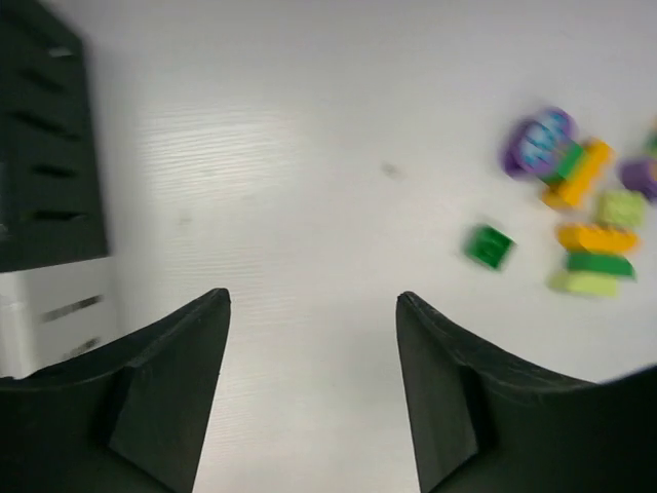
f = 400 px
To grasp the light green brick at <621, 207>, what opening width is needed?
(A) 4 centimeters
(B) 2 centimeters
(A)
